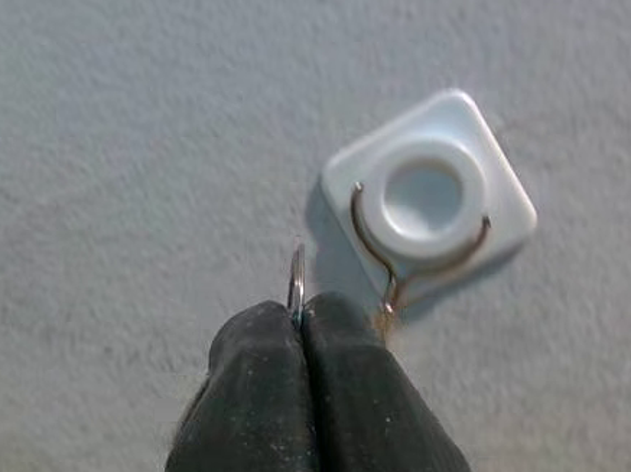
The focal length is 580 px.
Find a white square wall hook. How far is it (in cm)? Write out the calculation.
Position in the image: (435, 172)
Edges: (351, 242), (505, 156)
Apparent span = √((505 − 351)² + (242 − 156)²) = 176 px
Physical span ≈ 4.2 cm
Distance from the camera = focal length × physical span ÷ apparent span = 580 × 4.2 ÷ 176 = 13.8 cm
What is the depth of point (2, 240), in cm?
20.1
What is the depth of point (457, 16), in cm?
14.3
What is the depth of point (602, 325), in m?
0.14
